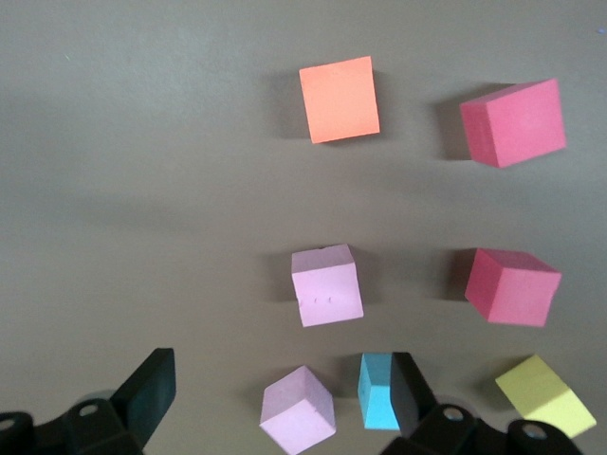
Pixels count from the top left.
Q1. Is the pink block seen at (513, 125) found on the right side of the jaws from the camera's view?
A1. yep

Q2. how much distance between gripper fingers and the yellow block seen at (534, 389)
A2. 39 centimetres

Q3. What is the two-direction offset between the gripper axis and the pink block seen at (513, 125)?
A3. right 19 centimetres, up 14 centimetres

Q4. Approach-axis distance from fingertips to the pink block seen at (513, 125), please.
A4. 17 centimetres

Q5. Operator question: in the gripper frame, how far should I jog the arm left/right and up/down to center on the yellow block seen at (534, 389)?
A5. right 27 centimetres, down 14 centimetres

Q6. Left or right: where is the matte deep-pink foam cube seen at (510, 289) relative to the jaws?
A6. right

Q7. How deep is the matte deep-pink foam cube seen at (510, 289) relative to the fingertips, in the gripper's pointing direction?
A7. 20 centimetres

